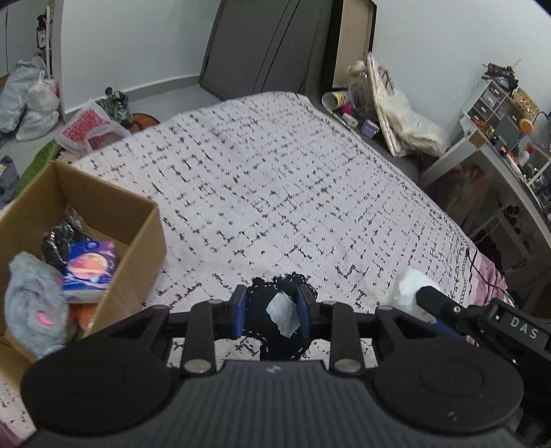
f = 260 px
Is the surface at column 160, row 91 less than 62cm out from the lens? Yes or no? Answer: No.
quick q: the bedspread at column 276, row 193 farther from cam than the surface at column 300, row 63? Yes or no? Answer: No.
At what distance from the camera does the surface at column 427, row 48 appear? No need to be exact. Answer: Seen from the camera, the surface at column 427, row 48 lies at a depth of 69cm.
What is the distance between the bedspread at column 276, row 193 and the surface at column 427, row 48, measured point to point? No need to be exact. Answer: The 3D distance between the bedspread at column 276, row 193 and the surface at column 427, row 48 comes to 96cm.
Give me the range from the camera to the surface at column 284, row 353. No need to be exact. Answer: As far as I can tell, the surface at column 284, row 353 is 13cm from the camera.
